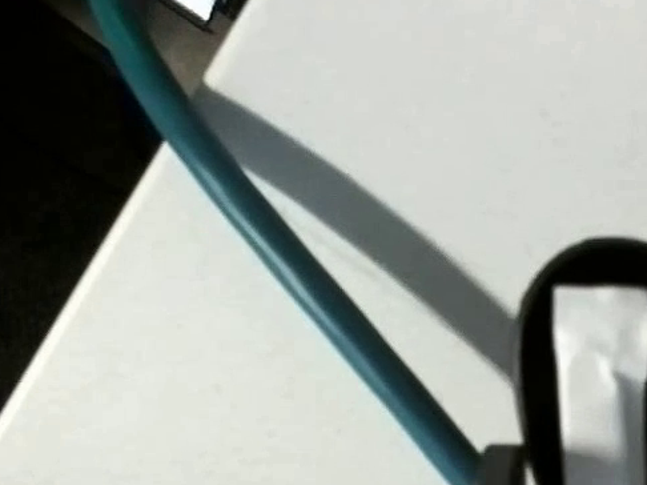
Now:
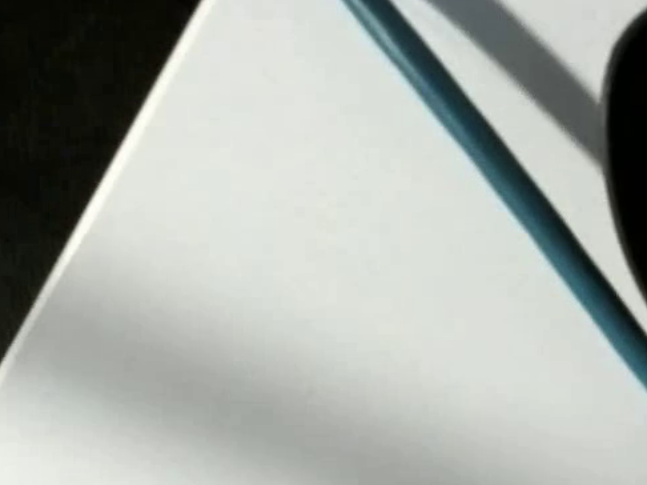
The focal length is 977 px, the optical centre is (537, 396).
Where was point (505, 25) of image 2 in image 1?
[435, 268]
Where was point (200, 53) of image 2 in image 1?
[96, 304]
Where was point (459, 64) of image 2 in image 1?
[386, 309]
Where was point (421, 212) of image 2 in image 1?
[346, 471]
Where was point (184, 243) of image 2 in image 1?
out of view
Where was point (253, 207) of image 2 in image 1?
[154, 469]
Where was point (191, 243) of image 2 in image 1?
out of view
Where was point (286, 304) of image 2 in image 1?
out of view
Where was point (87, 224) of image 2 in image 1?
out of view
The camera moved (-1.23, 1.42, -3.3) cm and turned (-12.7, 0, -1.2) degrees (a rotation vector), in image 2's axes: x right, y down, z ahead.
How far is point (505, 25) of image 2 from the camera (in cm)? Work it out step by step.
Match in image 1: (435, 268)
Lens distortion: small
With the camera's turn undone = (435, 268) rotated by (12.7, 0, 1.2) degrees = (434, 35)
Parallax in x = 434 - 505 = -71 px
Pixels from centre = 434 - 537 = -103 px
Depth = (focal length * move right - pixels from centre * move ahead) / parallax = (977 * (-1.23) - (-103) * (-3.3)) / (-71) = (-1201.71 - 339.9) / (-71) = -1541.61 / (-71) = 21.7 cm
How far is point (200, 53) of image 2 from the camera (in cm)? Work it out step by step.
Match in image 1: (96, 304)
Lens distortion: small
With the camera's turn undone = (96, 304) rotated by (12.7, 0, 1.2) degrees = (79, 67)
Parallax in x = 79 - 200 = -121 px
Pixels from centre = 79 - 537 = -458 px
Depth = (focal length * move right - pixels from centre * move ahead) / parallax = (977 * (-1.23) - (-458) * (-3.3)) / (-121) = (-1201.71 - 1511.4) / (-121) = -2713.11 / (-121) = 22.4 cm
